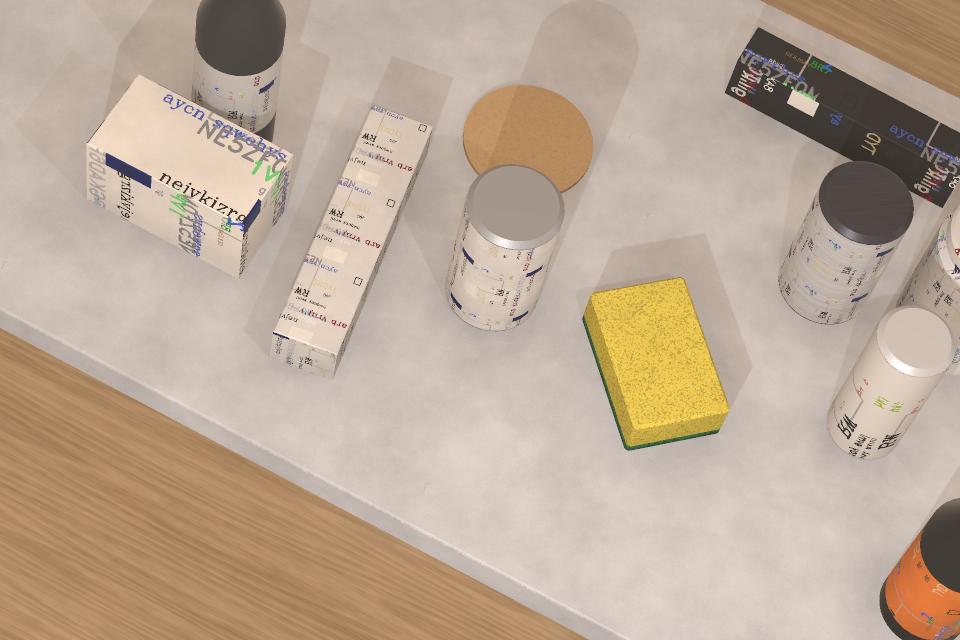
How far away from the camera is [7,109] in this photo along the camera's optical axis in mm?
1744

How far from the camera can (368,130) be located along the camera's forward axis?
1730mm

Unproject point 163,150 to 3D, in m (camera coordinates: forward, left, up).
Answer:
(1.659, 0.214, 0.115)

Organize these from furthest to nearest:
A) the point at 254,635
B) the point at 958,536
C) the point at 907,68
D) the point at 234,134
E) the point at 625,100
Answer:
the point at 907,68
the point at 254,635
the point at 625,100
the point at 234,134
the point at 958,536

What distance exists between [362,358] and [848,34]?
4.479 feet

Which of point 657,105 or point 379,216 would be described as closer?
point 379,216

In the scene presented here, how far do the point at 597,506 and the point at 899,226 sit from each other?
277mm

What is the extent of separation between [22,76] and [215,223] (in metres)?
0.212

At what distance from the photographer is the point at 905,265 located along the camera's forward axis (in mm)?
1784

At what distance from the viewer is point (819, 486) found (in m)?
1.688

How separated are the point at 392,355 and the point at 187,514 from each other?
33.60 inches

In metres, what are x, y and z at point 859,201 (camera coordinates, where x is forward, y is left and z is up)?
(1.658, -0.256, 0.080)

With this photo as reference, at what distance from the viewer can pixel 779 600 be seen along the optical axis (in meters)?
1.643

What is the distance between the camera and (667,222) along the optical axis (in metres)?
1.774

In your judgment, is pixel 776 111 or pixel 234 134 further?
pixel 776 111

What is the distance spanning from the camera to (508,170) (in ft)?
5.353

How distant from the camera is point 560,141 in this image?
70.47 inches
